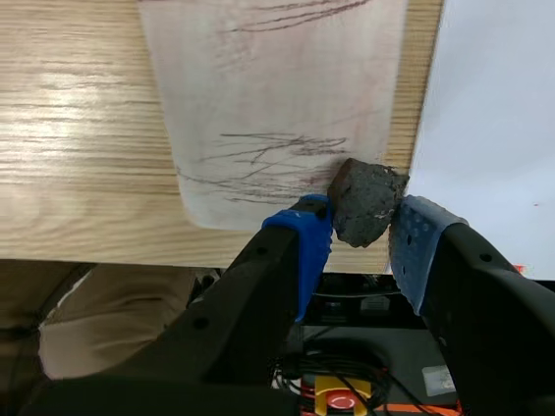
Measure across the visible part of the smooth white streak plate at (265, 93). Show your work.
Actual size ≈ 6.0 cm
Opposite edges: (161, 97), (393, 97)
Size in the image = 393 - 161 = 232 px
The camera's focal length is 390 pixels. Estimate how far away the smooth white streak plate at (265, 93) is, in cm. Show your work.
Depth = focal length × actual size / size in the image = 390 × 6.0 / 232 = 10.1 cm
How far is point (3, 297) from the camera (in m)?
0.594
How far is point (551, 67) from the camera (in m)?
0.105
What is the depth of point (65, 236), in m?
0.147
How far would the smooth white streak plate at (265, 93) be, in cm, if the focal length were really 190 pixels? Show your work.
Depth = focal length × actual size / size in the image = 190 × 6.0 / 232 = 4.9 cm
